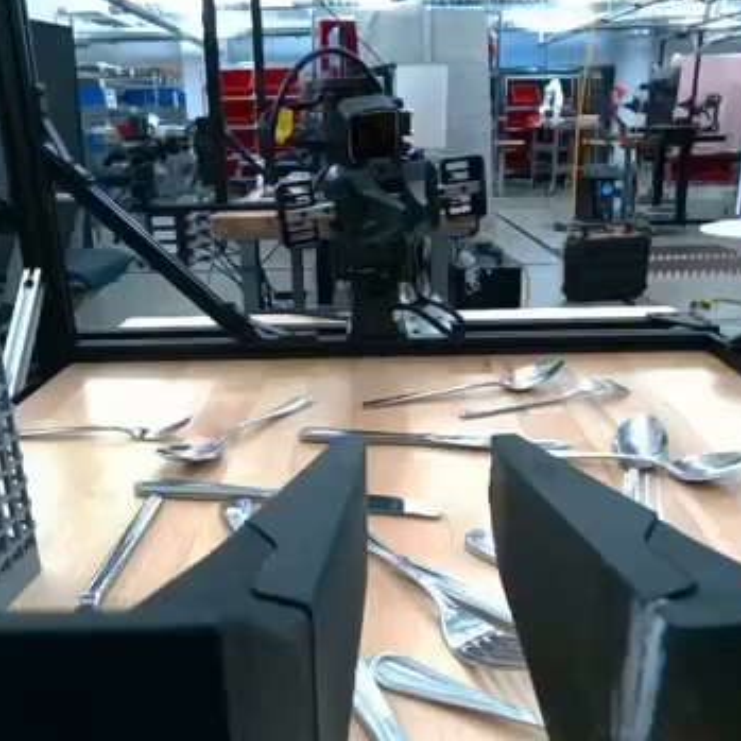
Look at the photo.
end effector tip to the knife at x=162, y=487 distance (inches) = 16.3
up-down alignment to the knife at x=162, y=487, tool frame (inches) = 7.9 down
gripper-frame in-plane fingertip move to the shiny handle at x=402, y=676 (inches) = 0.3 to the right, then 7.7 down
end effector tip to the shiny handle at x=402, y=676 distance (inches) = 9.7
